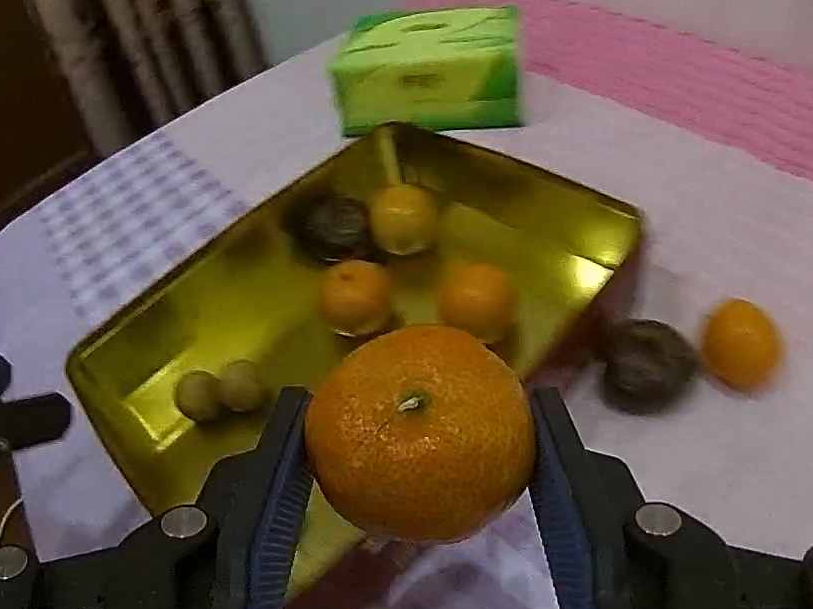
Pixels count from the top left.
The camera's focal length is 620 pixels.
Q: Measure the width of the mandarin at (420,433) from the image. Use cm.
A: 3.8 cm
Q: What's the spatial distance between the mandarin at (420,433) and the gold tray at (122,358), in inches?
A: 9.9 in
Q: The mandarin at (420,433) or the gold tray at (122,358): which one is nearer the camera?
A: the mandarin
